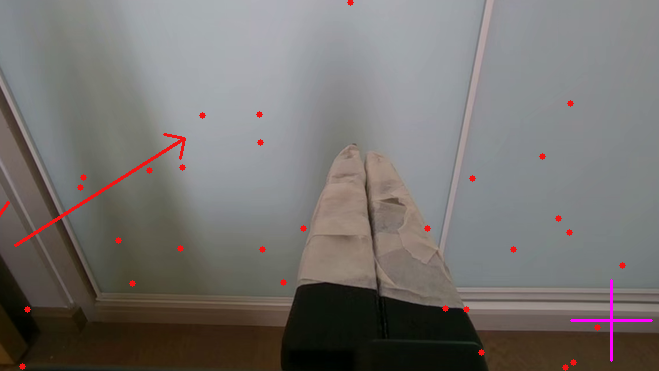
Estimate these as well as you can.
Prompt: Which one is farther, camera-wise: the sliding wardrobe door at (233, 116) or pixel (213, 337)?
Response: Pixel (213, 337) is the more distant one.

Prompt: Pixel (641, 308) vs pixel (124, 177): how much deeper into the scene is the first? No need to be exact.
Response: It's 0.22 meters farther away.

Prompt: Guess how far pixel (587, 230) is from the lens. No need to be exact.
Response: Its depth is about 0.80 meters.

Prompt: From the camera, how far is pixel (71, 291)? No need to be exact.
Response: Pixel (71, 291) sits about 0.83 meters away.

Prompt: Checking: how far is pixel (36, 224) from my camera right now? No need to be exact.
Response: The camera is 0.69 meters from pixel (36, 224).

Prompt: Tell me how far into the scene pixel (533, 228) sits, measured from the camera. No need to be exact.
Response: Somewhere near 0.80 meters.

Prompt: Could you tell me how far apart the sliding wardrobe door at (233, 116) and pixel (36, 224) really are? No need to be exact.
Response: It's about 0.43 meters.

